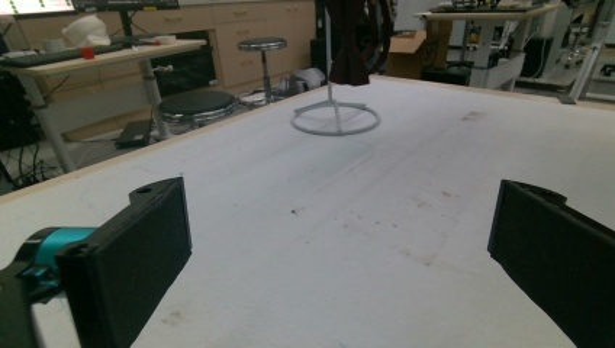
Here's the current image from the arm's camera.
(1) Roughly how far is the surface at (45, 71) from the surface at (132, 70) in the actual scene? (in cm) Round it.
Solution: Around 93 cm.
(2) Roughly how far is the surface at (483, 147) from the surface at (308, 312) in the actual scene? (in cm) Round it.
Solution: Around 31 cm.
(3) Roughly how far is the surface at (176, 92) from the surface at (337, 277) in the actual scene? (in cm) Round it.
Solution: Around 279 cm.
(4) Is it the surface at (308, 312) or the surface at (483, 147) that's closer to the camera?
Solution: The surface at (308, 312) is closer.
